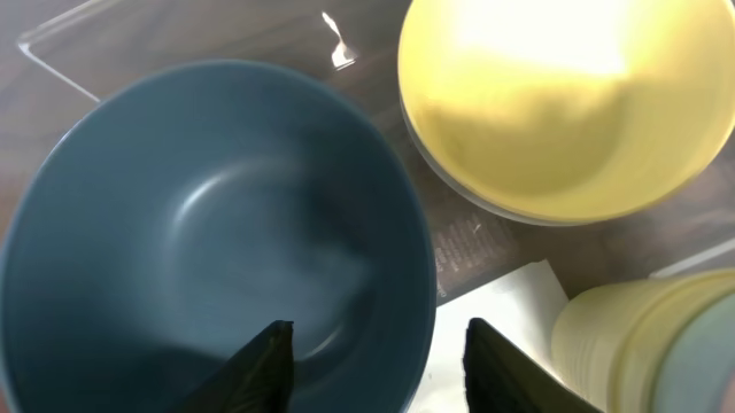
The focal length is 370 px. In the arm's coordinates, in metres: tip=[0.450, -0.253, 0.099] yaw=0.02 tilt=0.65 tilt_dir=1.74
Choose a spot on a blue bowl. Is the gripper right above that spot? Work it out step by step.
Blue bowl: at (218, 218)
Where the gripper would land: (388, 308)
Offset right in the image ≈ -0.083 m
Offset up in the image ≈ 0.043 m
Image right, in the arm's axes = (cos(yaw), sin(yaw)) = (cos(0.02), sin(0.02)) = (1.000, 0.020)
Image up, in the arm's axes = (-sin(yaw), cos(yaw)) = (-0.020, 1.000)
Move = offset right · image right + offset up · image up = -0.083 · (1.000, 0.020) + 0.043 · (-0.020, 1.000) = (-0.084, 0.041) m
Goal = tip + move = (0.450, -0.253) + (-0.084, 0.041) = (0.366, -0.212) m
Distance to move = √((-0.084)² + 0.041²) = 0.093 m
Lined up (within 0.02 m)? 0.093 ≥ 0.02, so no
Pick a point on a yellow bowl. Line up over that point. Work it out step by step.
Yellow bowl: at (567, 93)
Where the gripper would land: (388, 308)
Offset right in the image ≈ 0.086 m
Offset up in the image ≈ 0.101 m
Image right, in the arm's axes = (cos(yaw), sin(yaw)) = (cos(0.02), sin(0.02)) = (1.000, 0.020)
Image up, in the arm's axes = (-sin(yaw), cos(yaw)) = (-0.020, 1.000)
Move = offset right · image right + offset up · image up = 0.086 · (1.000, 0.020) + 0.101 · (-0.020, 1.000) = (0.084, 0.103) m
Goal = tip + move = (0.450, -0.253) + (0.084, 0.103) = (0.534, -0.150) m
Distance to move = √(0.084² + 0.103²) = 0.133 m
Lined up already (within 0.02 m)? 0.133 ≥ 0.02, so no
